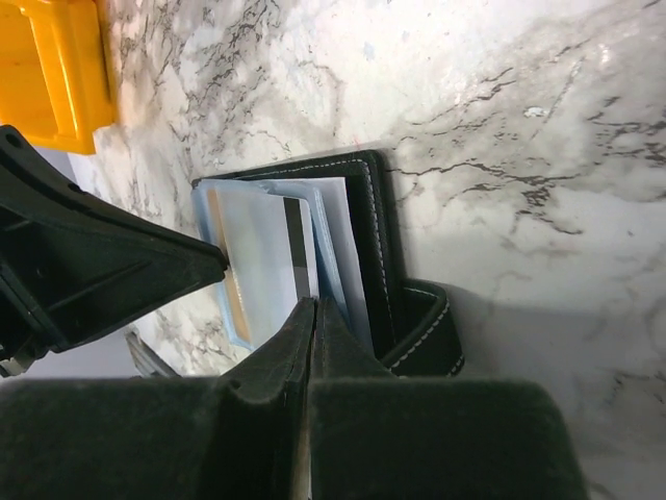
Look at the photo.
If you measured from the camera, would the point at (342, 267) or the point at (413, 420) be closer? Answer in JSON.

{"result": "point at (413, 420)"}

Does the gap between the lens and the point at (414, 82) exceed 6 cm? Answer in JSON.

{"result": true}

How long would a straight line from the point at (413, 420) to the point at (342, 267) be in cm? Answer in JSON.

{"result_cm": 10.4}

